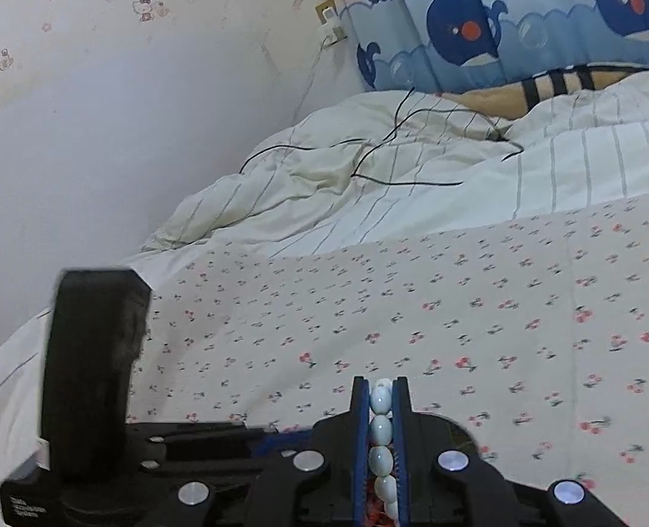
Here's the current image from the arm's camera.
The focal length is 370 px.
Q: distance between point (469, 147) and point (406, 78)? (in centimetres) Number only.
38.7
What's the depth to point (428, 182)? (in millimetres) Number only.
635
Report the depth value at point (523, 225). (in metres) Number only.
0.409
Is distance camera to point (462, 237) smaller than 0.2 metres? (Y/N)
N.
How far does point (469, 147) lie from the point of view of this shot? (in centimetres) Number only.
68.4
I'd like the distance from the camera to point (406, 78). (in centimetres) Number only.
93.5
